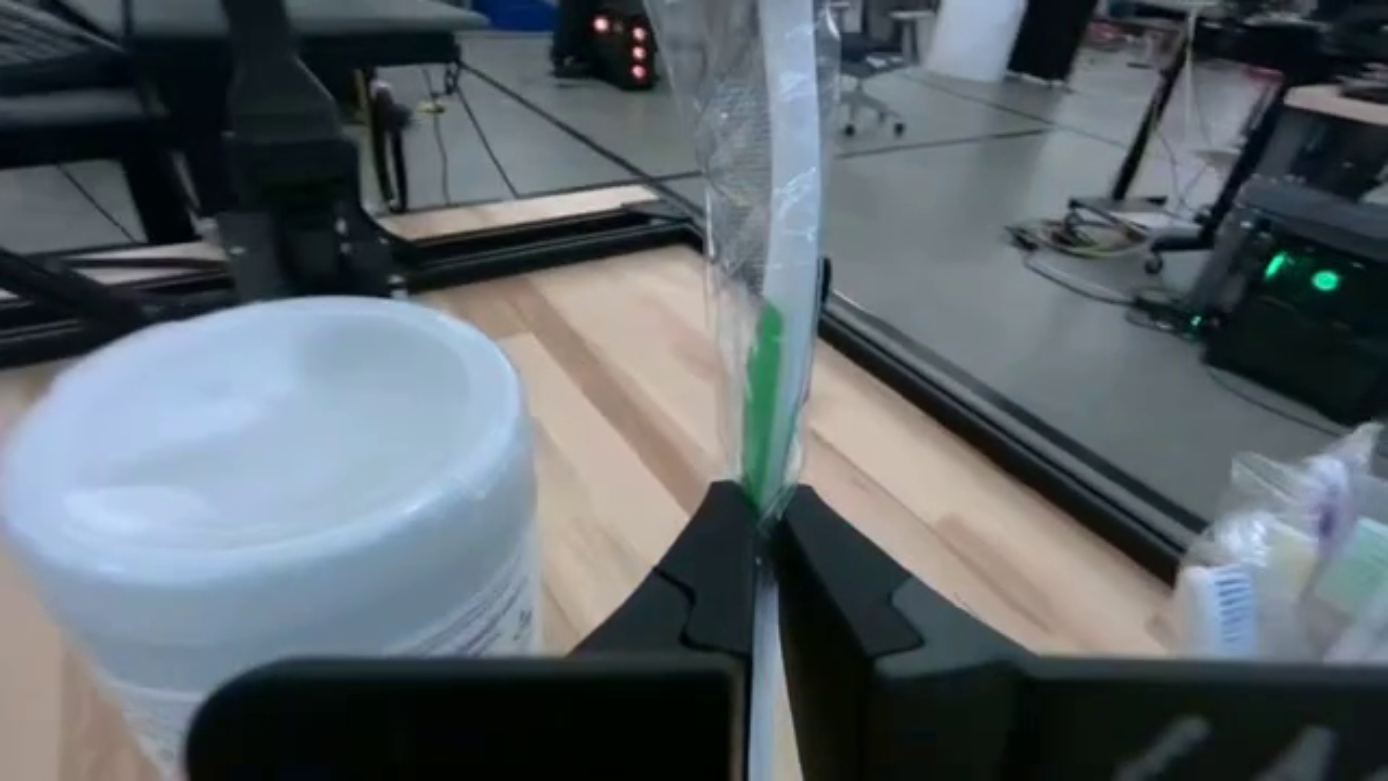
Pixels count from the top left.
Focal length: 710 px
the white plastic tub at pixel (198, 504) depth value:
13.2 cm.
